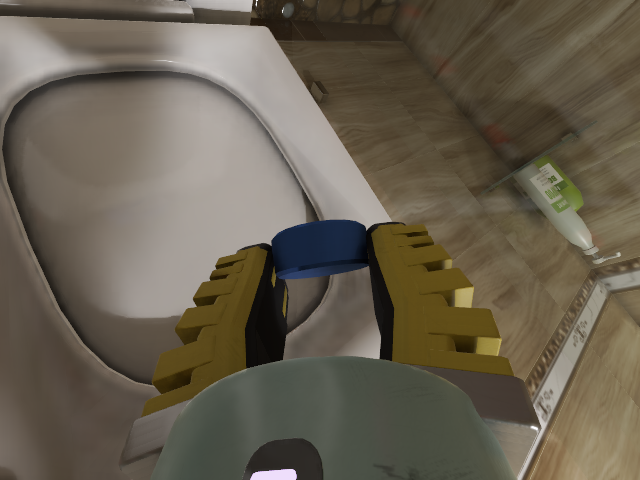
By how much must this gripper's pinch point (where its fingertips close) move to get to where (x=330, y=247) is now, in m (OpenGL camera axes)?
(0.002, 0.013, 0.017)

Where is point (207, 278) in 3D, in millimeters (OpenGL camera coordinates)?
(-94, -32, -221)

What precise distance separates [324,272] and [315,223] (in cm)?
2.9

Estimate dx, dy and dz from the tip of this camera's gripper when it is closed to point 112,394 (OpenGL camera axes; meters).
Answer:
(-0.126, -0.076, -0.041)

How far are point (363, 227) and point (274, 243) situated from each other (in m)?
0.038

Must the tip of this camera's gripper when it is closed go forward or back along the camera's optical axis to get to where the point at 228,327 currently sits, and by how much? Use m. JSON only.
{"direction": "back", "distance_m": 0.039}

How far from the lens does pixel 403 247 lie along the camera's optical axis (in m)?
0.095

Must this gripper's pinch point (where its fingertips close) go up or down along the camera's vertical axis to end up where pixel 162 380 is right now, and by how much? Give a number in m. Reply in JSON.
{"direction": "down", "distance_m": 0.019}

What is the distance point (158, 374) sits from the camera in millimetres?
68

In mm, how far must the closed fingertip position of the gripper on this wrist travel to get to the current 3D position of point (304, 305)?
136

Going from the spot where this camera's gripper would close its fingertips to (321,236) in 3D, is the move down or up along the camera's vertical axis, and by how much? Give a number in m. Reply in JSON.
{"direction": "up", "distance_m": 0.018}

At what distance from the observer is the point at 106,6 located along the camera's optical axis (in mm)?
267

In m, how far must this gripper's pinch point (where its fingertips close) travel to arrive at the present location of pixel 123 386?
0.149

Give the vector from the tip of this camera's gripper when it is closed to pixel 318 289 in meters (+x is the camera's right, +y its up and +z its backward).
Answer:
(-0.003, -0.032, -0.139)

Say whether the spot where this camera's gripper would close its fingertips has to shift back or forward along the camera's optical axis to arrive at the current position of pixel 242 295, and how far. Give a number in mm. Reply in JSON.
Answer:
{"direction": "back", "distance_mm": 27}

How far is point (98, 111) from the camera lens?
0.778 feet

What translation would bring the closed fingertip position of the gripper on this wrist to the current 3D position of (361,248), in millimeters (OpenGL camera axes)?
(15, 13, 11)

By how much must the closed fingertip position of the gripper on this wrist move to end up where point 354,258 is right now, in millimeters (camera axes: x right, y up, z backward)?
(11, 9, 15)

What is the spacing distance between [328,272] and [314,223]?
3.1 centimetres

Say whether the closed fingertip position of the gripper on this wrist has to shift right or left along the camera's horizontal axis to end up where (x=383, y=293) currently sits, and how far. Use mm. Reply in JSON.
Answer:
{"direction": "right", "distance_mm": 17}
